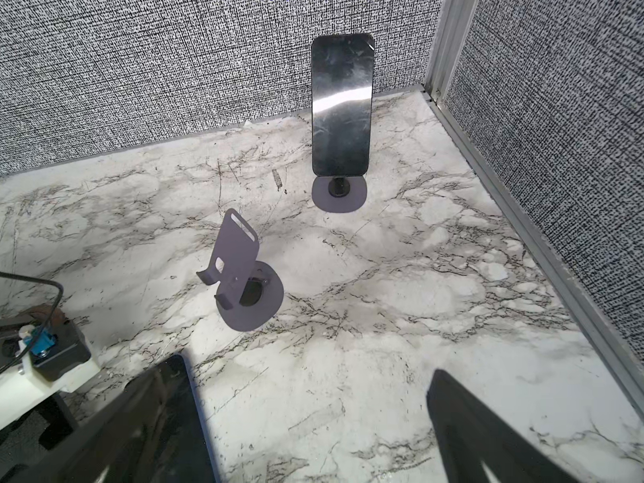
1. Which is nearer in depth, the spot at (501,425) or the spot at (100,263)?
The spot at (501,425) is nearer.
2. Could you work out the distance between the phone stand at pixel (338,194) and the spot at (100,263)?
Close to 37.0 cm.
3. Would the phone stand at pixel (338,194) be more than 31 cm from the camera in this shot? True or false?
True
4. Less than 10 cm from the camera: is that where the spot at (491,434) is? True or false?
True
5. Which is closer: the spot at (381,142), the spot at (554,401)?
Closer: the spot at (554,401)
